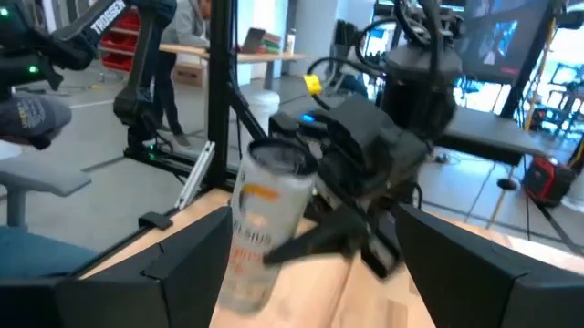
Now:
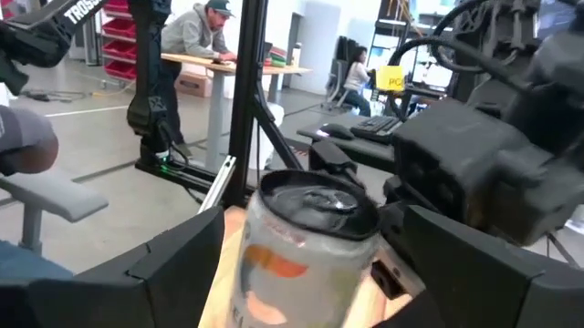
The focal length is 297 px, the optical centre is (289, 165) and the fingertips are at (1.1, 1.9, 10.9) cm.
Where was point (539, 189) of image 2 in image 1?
[395, 148]
